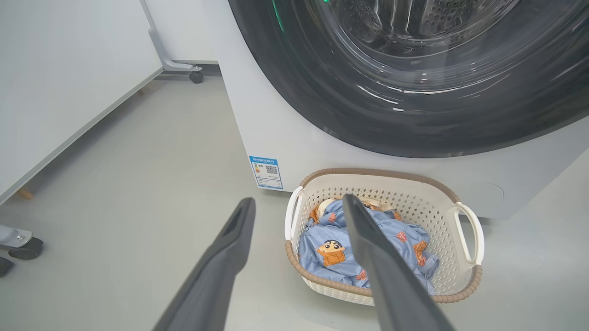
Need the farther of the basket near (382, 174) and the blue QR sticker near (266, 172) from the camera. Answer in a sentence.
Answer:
I think the blue QR sticker.
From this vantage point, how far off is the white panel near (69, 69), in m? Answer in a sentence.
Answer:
It's 0.706 m away.
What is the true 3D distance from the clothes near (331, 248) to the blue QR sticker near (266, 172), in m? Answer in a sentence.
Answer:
My estimate is 0.235 m.
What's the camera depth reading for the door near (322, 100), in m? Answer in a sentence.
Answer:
I'd say 0.342 m.
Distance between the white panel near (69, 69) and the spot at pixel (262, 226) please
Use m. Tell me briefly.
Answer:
approx 0.828 m
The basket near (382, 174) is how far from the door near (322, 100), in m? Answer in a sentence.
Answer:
I get 0.202 m.
